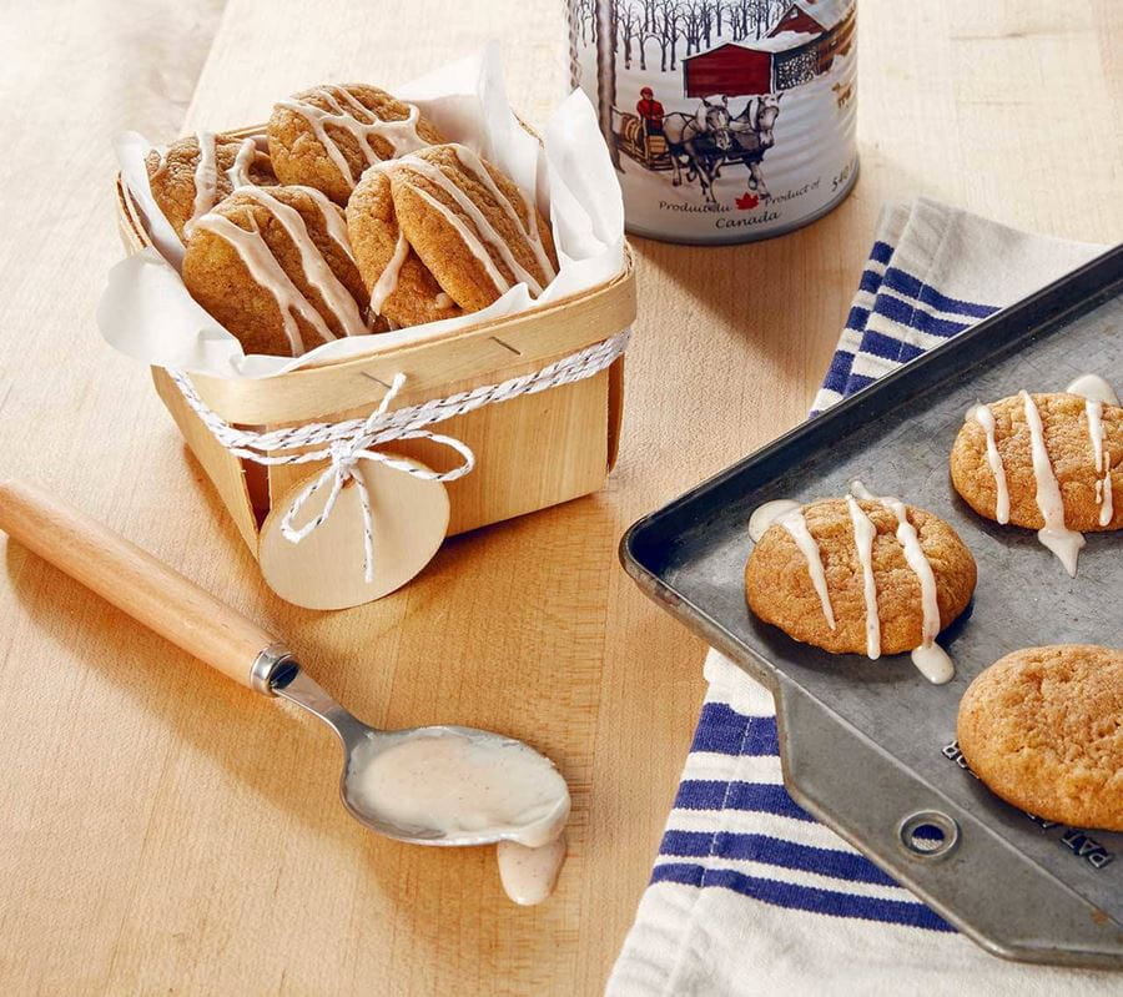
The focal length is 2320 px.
What distance is the spot at pixel (310, 481) from the camera at in cm? No need to be exact. Just the number. 61
What's the depth to the wooden berry basket in cm? No need to be exact. Just the number. 60
Can you tell me which is farther away, the round wooden gift tag or the spot at pixel (811, 180)? spot at pixel (811, 180)
I'd like the distance from the camera to the cookie on baking sheet at (837, 575). I need it in cm. No need to be exact. Just the number. 61
The spot at pixel (699, 786) is it farther from camera than the spot at pixel (666, 483)? Reply YES or NO. NO
Not the pixel distance, the real one: how far is the cookie on baking sheet at (837, 575) from the wooden berry basket at (436, 367) in cm? No need to be exact. Just the number. 12
